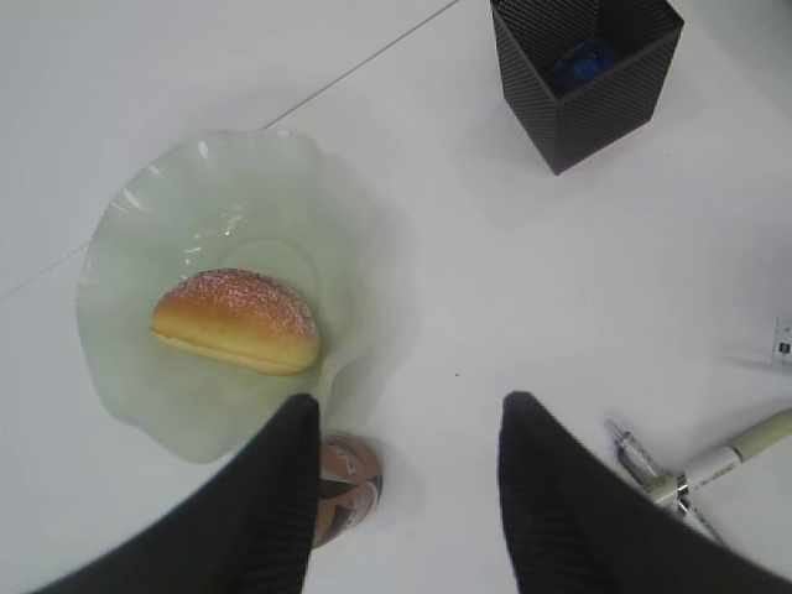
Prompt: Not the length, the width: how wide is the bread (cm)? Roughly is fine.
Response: 6 centimeters

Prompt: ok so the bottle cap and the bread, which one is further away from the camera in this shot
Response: the bread

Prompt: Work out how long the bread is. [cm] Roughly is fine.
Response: 11 centimeters

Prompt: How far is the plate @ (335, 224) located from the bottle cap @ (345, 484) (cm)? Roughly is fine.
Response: 17 centimeters

